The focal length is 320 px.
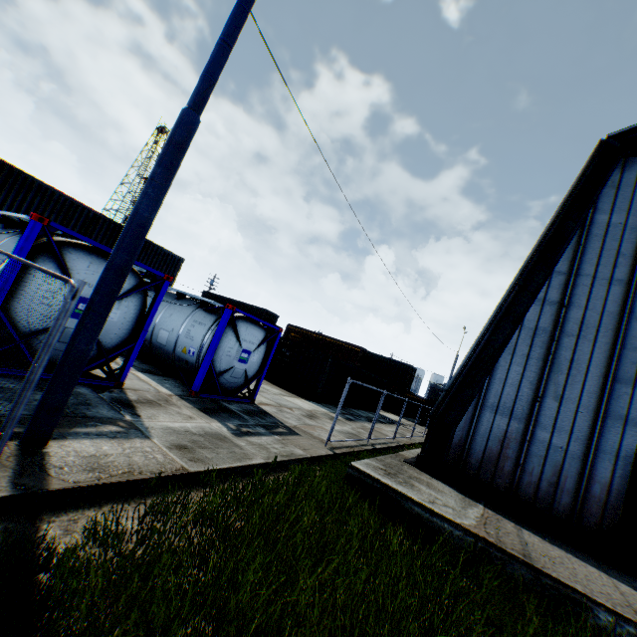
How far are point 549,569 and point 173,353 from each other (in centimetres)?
1092

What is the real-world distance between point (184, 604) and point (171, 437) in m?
3.69

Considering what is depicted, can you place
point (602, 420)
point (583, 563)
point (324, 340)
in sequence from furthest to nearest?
point (324, 340)
point (602, 420)
point (583, 563)

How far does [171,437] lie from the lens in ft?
19.9

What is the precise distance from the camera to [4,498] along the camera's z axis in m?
3.13

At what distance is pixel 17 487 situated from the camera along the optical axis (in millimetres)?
3303

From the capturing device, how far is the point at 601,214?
30.1ft

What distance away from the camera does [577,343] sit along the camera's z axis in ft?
28.0

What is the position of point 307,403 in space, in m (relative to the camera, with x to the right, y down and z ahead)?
(-0.63, 4.68, 17.53)

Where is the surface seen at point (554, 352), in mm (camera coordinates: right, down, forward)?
(6465, 939, 8711)

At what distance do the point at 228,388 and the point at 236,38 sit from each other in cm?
941

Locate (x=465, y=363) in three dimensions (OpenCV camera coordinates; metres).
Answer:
(4.31, 1.33, 9.34)

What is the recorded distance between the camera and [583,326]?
8.58m

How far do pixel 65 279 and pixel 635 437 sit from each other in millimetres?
11569

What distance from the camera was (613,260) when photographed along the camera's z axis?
28.6ft

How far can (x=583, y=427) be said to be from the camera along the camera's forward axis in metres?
7.98

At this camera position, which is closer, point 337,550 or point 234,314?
point 337,550

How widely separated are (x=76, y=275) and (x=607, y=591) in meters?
11.3

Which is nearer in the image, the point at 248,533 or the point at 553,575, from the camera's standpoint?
the point at 248,533

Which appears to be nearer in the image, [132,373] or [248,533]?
[248,533]

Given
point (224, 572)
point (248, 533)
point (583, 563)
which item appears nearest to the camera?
point (224, 572)

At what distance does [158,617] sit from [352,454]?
860 centimetres

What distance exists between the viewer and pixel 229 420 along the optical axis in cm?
862
